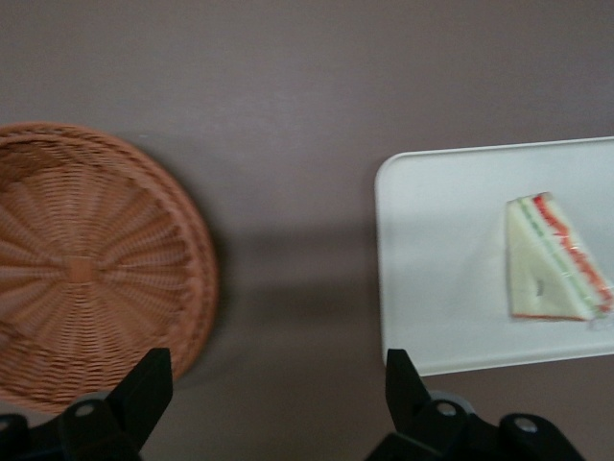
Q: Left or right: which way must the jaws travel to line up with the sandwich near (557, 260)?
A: right
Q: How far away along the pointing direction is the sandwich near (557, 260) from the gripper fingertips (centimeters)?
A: 21.5 centimeters
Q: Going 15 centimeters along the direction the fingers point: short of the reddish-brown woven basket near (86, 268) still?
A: yes
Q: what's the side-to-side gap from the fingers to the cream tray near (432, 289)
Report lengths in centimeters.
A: 15.8 centimeters right
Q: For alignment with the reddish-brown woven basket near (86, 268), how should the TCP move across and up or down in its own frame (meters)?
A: 0.224 meters left / 0.021 meters down
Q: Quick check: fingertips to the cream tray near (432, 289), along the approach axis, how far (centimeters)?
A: 26.7 centimeters
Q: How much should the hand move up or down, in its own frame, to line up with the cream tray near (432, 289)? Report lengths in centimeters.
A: 5.6 centimeters down
